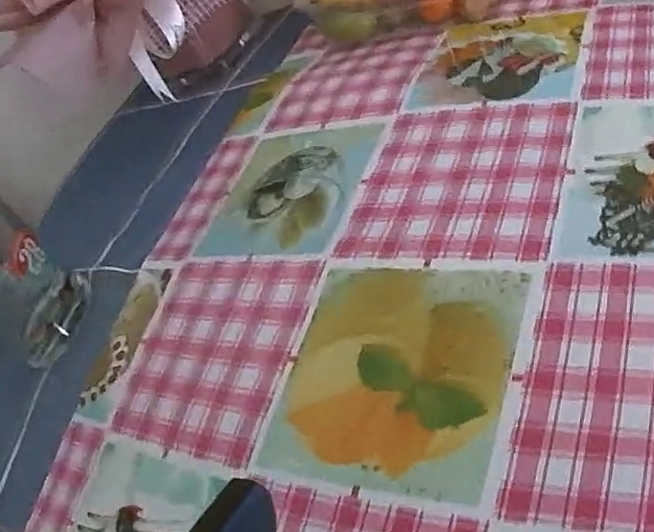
Q1. Say the depth of pixel [178, 243]. In inches, please. Roughly is fine. Tell me briefly.
A1. It's 17 in away.

Q2. Which one is deeper in the image, pixel [487, 239] or pixel [271, 19]? Tell me briefly.
A2. Pixel [271, 19] is the farther one.

Q3. Pixel [57, 317] is how far from pixel [487, 239], in inches? Roughly is fine. Tell me briefly.
A3. It's about 13 in.

Q4. please estimate depth for pixel [57, 317]
In inches, please. Roughly is fine. Tell me briefly.
A4. About 17 in.

Q5. Seen from the camera, which is farther off, pixel [385, 339] or pixel [522, 100]? Tell me briefly.
A5. Pixel [522, 100] is further.

Q6. I need the actual distance from pixel [178, 243] to pixel [522, 100], not the on-screen one. In inches, please. Roughly is fine. Tell me briefly.
A6. Around 10 in.

Q7. Estimate the camera's range to pixel [384, 395]. In inches, please. Roughly is fine. Tell me briefly.
A7. Its depth is about 10 in.

